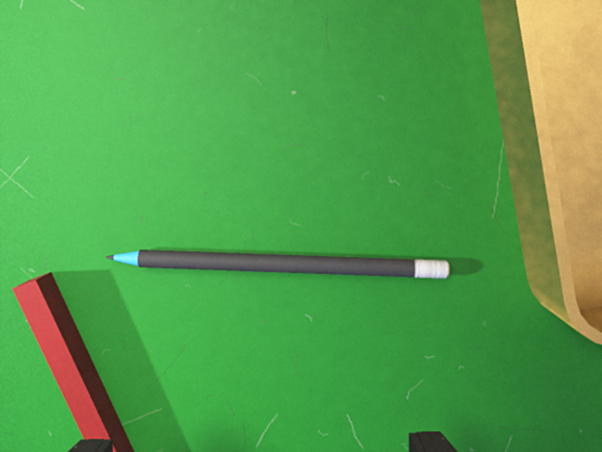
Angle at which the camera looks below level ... 80 degrees
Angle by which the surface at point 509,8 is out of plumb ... 0 degrees
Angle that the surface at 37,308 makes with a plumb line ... 90 degrees
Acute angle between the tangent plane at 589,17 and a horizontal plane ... 0 degrees
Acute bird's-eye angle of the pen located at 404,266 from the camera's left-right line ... 2 degrees
